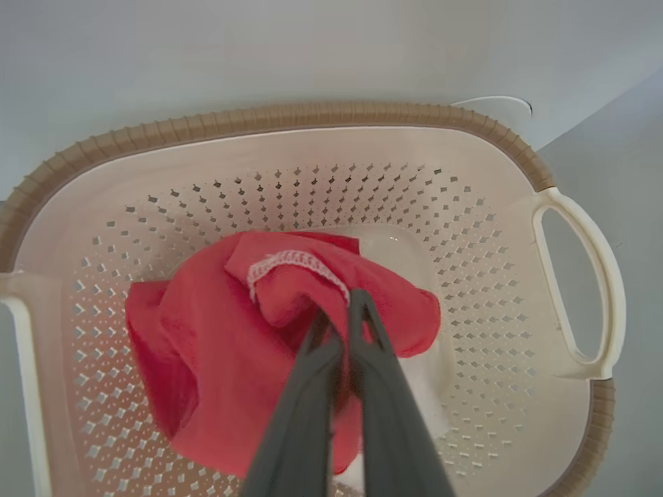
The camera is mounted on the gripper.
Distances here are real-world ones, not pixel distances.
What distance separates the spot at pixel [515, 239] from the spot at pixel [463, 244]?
They're about 0.040 m apart.
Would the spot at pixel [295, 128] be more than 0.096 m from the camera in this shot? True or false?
true
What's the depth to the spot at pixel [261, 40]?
That's 0.131 m.
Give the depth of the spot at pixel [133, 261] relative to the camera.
Maybe 0.218 m.
